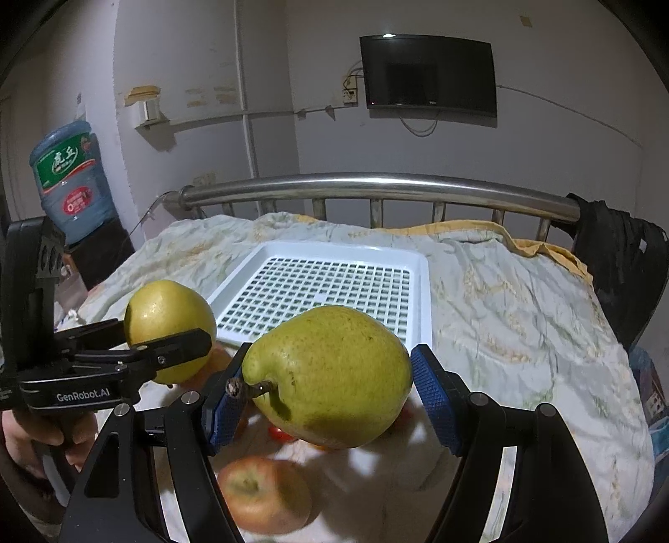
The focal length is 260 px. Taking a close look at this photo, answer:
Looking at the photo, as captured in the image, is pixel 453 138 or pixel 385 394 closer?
pixel 385 394

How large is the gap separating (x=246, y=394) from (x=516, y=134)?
5.696 ft

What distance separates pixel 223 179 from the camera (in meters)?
0.987

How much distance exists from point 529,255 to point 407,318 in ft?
1.129

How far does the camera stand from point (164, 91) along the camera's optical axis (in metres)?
0.560

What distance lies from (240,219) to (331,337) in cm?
58.5

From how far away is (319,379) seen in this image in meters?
0.079

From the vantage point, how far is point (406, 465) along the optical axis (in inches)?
7.34

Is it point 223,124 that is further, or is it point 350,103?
point 350,103

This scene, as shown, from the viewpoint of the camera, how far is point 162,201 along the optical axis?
70.3 cm

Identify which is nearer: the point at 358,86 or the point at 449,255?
the point at 449,255

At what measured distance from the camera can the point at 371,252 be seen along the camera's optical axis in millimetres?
457

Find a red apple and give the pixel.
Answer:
(264,495)

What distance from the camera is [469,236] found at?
1.620 ft

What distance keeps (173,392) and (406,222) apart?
1539mm

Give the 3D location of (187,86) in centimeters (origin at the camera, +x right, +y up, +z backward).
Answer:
(-54.3, 72.3, -64.2)

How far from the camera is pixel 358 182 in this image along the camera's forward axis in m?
0.533

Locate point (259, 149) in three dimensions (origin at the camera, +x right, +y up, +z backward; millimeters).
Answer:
(-376, 673, -1178)
